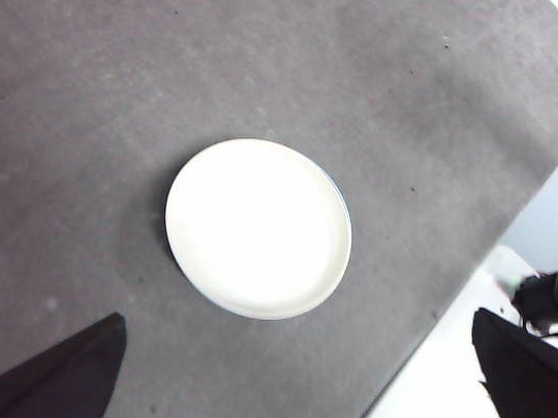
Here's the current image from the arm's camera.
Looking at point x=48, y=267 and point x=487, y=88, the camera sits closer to point x=48, y=267.
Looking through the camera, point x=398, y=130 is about 63.0 centimetres away.
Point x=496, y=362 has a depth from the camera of 10.5 centimetres.
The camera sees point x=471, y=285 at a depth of 57.5 centimetres.
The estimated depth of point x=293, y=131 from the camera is 58.6 centimetres.
